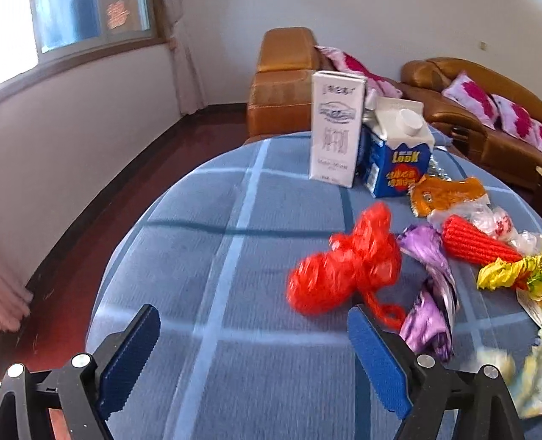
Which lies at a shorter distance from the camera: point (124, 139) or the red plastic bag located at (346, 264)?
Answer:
The red plastic bag located at (346, 264) is in front.
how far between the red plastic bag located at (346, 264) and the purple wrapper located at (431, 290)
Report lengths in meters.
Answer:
~0.073 m
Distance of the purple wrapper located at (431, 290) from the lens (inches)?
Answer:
The depth is 6.4 in.
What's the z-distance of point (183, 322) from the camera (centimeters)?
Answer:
Depth: 16.9 cm.
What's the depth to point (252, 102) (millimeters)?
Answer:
977 mm.
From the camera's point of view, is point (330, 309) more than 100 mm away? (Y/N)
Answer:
Y
